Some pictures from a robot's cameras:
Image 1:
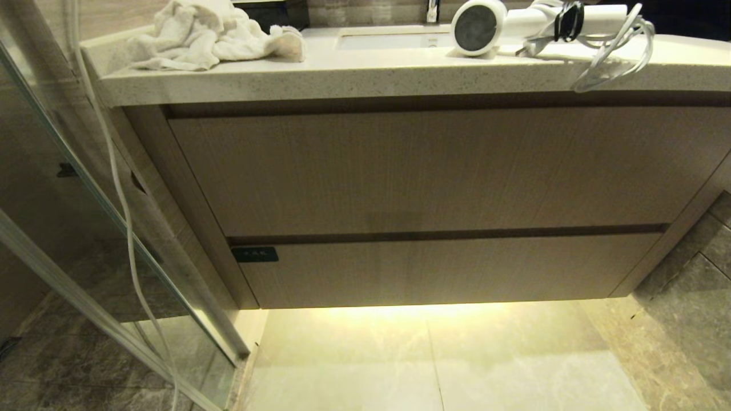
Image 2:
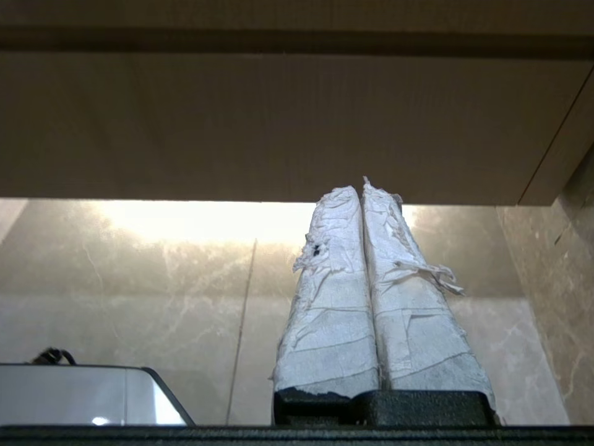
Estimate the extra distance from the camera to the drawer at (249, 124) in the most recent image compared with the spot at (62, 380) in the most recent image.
9.9 cm

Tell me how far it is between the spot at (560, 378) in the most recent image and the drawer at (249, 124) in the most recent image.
69.9 cm

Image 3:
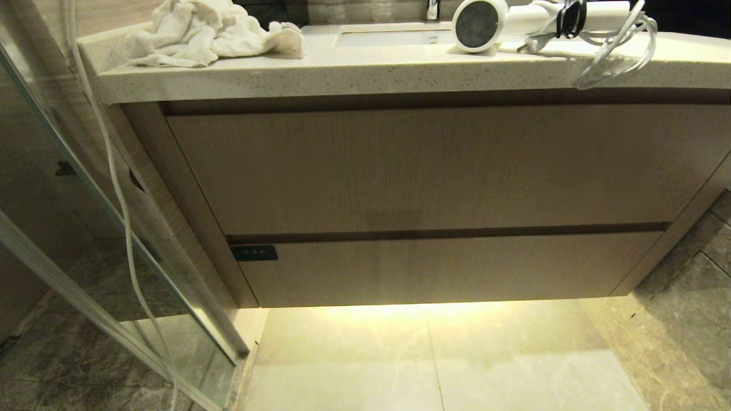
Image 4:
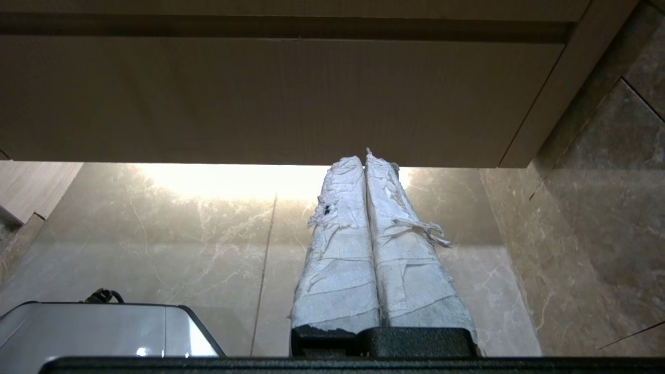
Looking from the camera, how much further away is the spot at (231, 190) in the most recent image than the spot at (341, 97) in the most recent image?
36.3 cm

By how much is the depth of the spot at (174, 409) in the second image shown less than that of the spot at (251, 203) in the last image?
44.5 cm

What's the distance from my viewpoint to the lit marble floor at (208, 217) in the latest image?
87.5 cm

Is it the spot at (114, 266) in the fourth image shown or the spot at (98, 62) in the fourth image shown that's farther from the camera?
The spot at (114, 266) in the fourth image shown

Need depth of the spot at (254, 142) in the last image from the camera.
65.1 cm

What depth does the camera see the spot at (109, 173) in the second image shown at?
68.2 cm

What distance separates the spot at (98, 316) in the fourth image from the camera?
46.5 cm

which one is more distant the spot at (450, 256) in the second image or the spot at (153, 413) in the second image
The spot at (450, 256) in the second image

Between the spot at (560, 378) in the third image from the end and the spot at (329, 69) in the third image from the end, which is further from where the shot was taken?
The spot at (560, 378) in the third image from the end

